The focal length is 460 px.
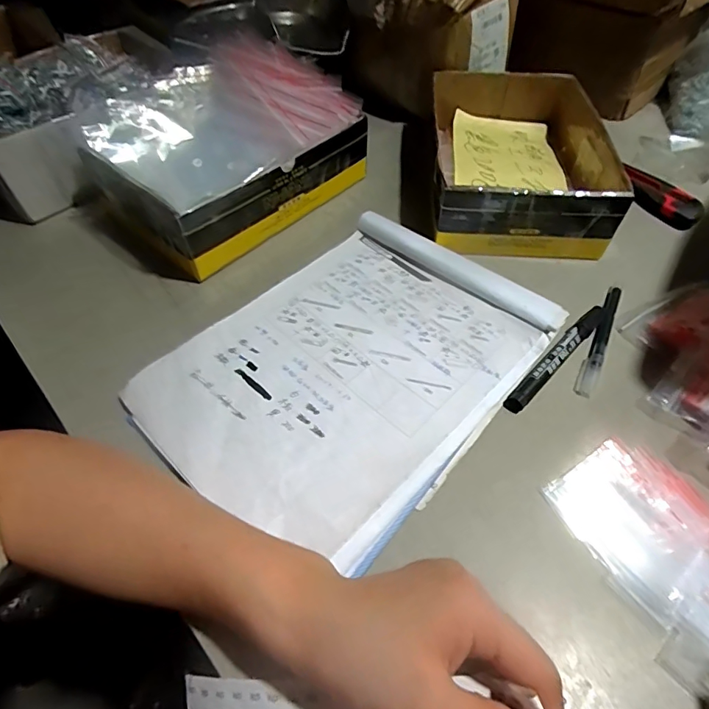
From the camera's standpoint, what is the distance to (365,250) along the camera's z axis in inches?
17.89

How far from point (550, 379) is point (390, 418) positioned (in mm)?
136

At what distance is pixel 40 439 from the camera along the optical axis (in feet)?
0.942

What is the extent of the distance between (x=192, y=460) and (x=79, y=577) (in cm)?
9.1

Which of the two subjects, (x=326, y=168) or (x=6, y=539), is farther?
(x=326, y=168)

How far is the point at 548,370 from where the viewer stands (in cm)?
37.1

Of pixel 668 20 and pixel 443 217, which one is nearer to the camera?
pixel 443 217

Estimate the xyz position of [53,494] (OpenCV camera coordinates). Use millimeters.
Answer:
(-171, 80, 261)

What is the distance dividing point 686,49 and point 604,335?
19.62 inches

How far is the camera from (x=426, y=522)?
312 millimetres

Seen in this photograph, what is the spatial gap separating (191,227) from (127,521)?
9.78 inches

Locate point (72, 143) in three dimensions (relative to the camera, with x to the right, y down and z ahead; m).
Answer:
(-0.272, -0.203, 0.443)

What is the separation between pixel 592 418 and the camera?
14.26 inches

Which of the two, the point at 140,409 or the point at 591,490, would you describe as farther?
the point at 140,409

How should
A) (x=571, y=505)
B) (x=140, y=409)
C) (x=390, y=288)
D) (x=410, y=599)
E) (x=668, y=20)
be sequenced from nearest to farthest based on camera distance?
(x=410, y=599) → (x=571, y=505) → (x=140, y=409) → (x=390, y=288) → (x=668, y=20)

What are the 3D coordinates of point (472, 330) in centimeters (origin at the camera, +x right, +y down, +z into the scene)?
(10.2, -2.1, 39.6)

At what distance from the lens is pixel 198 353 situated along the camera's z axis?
0.378m

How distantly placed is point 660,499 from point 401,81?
0.531 metres

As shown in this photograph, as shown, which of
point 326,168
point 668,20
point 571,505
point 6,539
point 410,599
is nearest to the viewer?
point 410,599

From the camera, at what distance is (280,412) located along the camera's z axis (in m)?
0.348

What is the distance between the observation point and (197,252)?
1.379 ft

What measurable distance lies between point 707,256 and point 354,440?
1.341 ft

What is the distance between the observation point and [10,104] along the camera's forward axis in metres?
0.449
